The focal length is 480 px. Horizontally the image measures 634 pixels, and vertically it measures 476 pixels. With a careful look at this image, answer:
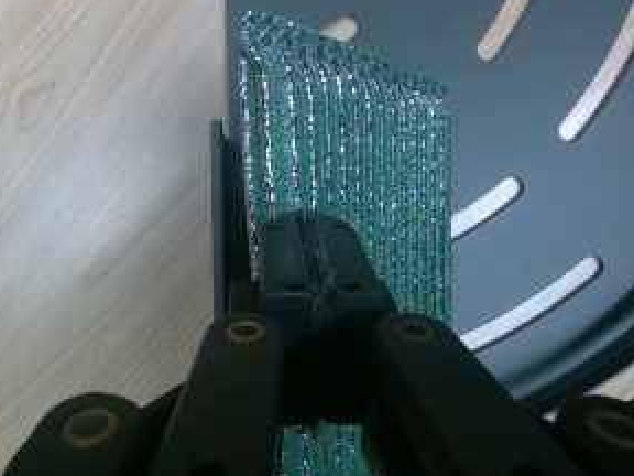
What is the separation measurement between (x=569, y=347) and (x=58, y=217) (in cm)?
19.4

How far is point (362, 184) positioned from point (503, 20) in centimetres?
8.8

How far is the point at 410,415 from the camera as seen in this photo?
6.3 cm

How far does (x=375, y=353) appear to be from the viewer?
0.07 m

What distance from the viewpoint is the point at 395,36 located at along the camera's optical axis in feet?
0.57

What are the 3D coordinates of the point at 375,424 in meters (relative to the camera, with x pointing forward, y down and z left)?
(0.078, 0.030, -0.009)

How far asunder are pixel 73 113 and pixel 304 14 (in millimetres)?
91

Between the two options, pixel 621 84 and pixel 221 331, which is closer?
pixel 221 331

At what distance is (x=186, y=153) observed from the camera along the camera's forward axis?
0.560ft

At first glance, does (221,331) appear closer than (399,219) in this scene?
Yes

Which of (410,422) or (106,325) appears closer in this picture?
(410,422)

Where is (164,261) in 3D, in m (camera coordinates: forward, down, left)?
(0.172, 0.009, 0.057)

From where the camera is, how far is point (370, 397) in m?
0.08

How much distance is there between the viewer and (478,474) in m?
0.05

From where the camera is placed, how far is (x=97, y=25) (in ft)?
0.54

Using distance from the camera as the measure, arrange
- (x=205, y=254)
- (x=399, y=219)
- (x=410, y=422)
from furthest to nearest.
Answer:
(x=205, y=254) > (x=399, y=219) > (x=410, y=422)

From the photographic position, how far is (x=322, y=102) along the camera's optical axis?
12.7cm

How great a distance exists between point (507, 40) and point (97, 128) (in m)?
0.15

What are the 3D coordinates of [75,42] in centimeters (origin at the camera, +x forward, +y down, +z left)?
(16.5, -7.2, 8.8)

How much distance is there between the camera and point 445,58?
17.5 cm

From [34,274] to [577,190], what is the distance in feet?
0.66

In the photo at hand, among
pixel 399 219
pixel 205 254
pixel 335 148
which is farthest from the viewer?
pixel 205 254

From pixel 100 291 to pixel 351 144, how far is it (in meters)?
0.11
